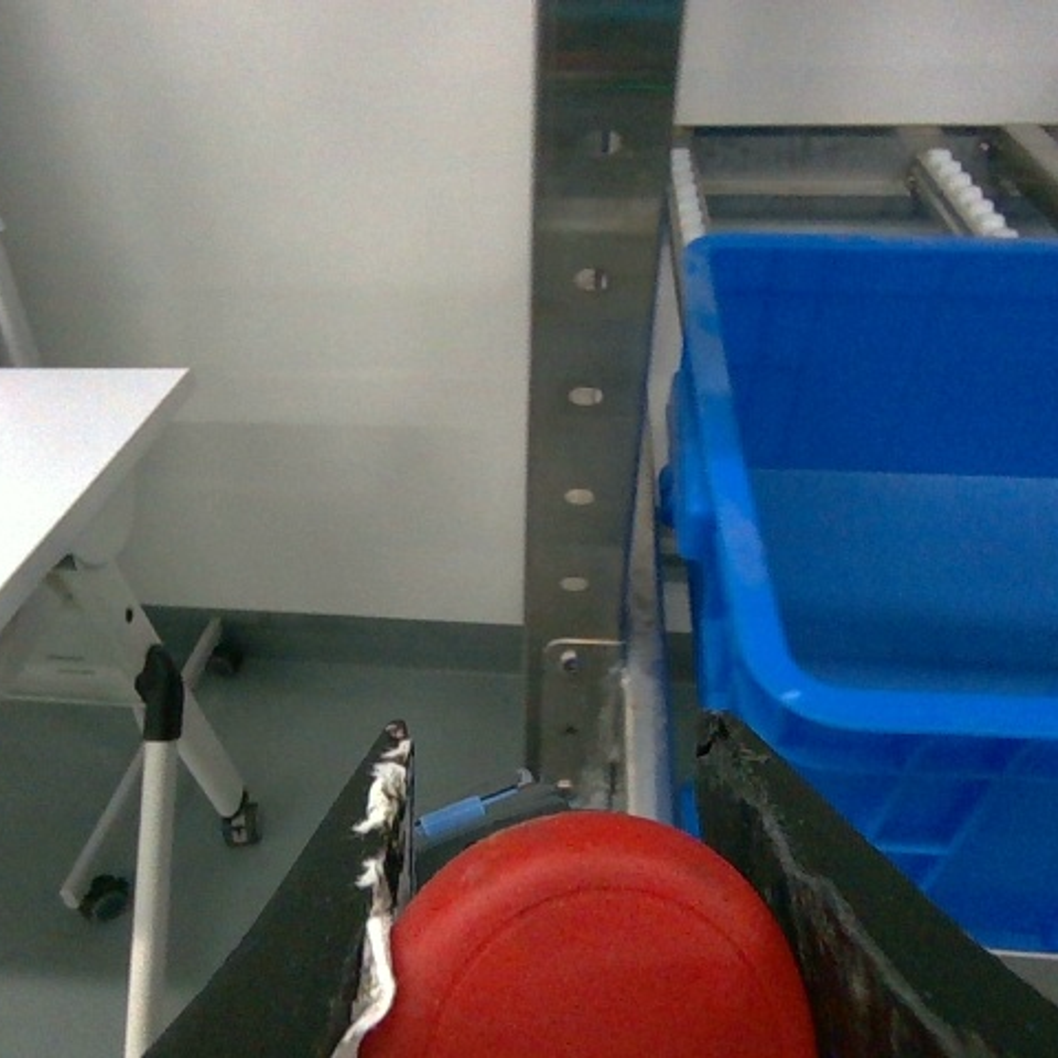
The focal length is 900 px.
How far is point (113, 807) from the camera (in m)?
1.244
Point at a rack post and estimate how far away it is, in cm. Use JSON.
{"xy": [607, 329], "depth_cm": 36.1}
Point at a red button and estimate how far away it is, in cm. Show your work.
Position in the image: (607, 935)
Opposite edges: (393, 934), (781, 934)
Size in pixels = 781 − 393 = 388 px
Physical size ≈ 3.2 cm
Depth = focal length × physical size ÷ size in pixels = 900 × 3.2 ÷ 388 = 7.4 cm
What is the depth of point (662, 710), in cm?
43.6
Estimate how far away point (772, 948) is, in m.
0.072
